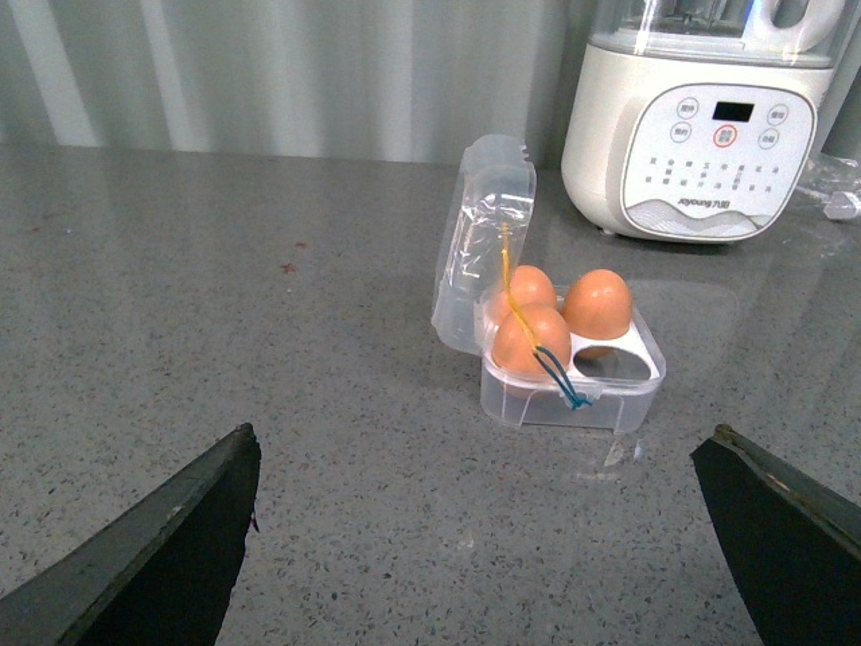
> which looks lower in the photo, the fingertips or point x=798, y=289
the fingertips
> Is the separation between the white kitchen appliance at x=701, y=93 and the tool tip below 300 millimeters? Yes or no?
no
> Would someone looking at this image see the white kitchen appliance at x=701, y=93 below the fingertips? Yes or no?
no
